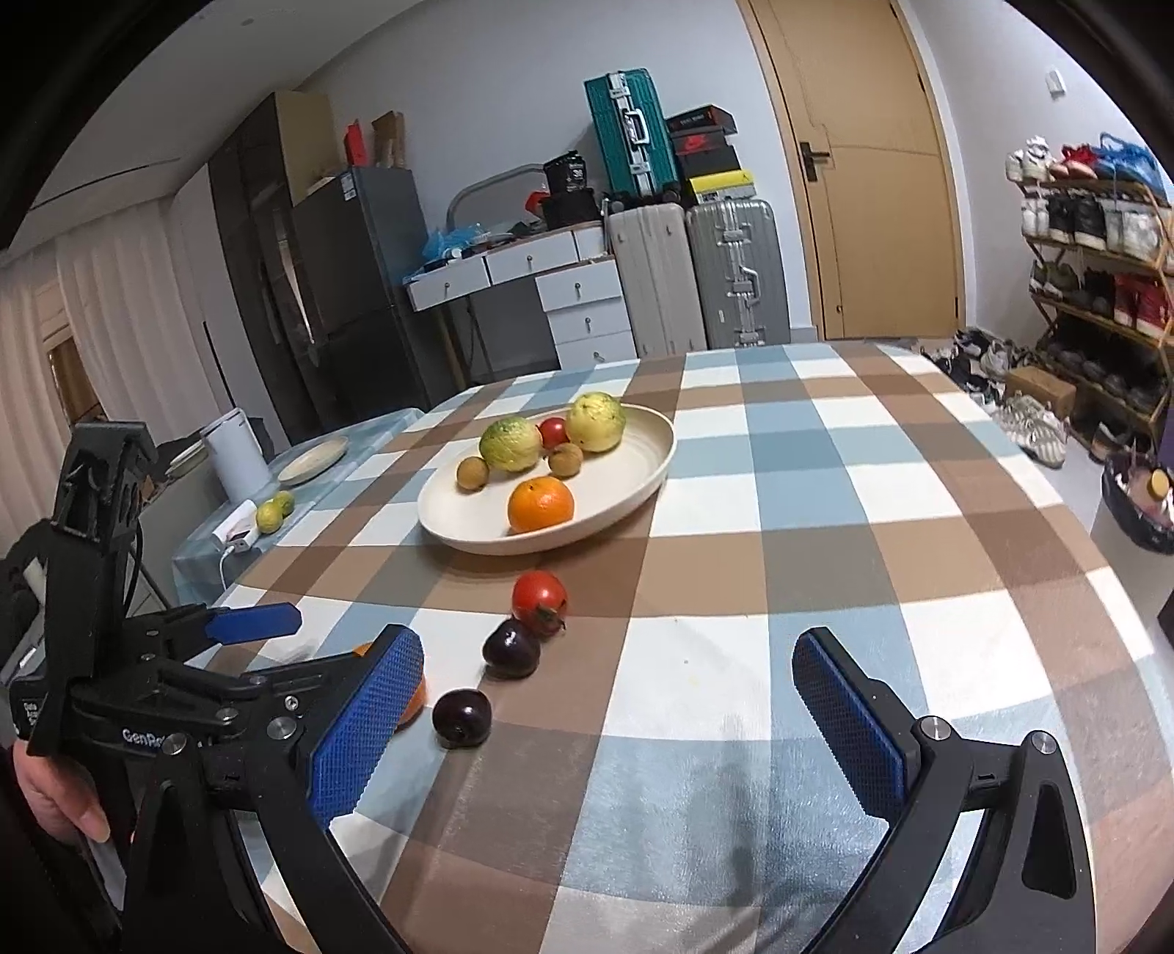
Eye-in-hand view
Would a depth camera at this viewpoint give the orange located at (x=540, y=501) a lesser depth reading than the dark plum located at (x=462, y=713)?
no
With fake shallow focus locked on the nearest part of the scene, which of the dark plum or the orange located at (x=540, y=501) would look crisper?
the dark plum
